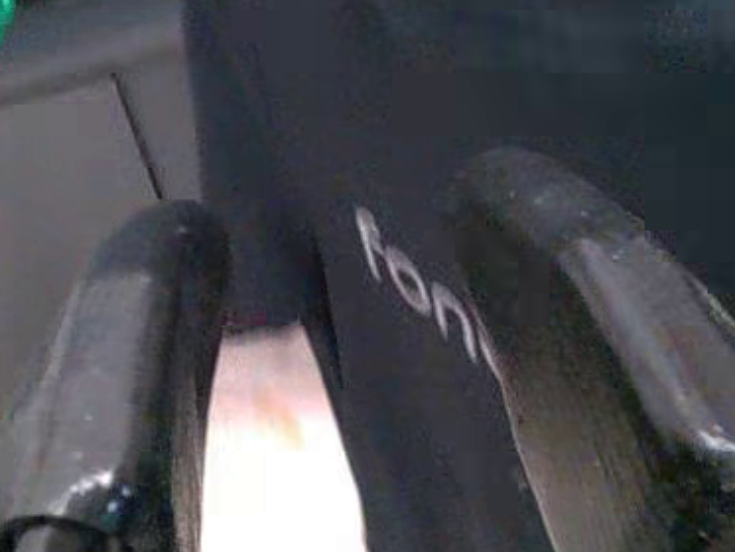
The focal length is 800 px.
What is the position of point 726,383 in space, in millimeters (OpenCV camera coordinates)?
(27, 8, 63)

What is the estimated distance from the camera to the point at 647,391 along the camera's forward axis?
0.207 feet

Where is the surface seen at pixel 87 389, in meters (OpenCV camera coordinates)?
(-0.022, 0.009, 0.059)

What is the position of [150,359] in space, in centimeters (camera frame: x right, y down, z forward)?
(-1.7, 0.7, 6.2)

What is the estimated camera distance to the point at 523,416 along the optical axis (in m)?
0.087

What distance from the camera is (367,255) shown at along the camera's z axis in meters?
0.336

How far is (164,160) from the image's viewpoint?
0.646 metres

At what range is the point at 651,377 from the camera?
0.208 feet

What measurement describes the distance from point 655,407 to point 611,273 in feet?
0.041

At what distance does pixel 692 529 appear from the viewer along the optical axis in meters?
0.062

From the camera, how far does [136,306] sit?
0.066 metres

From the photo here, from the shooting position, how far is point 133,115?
0.622m

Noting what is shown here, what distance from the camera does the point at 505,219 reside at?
0.083 meters
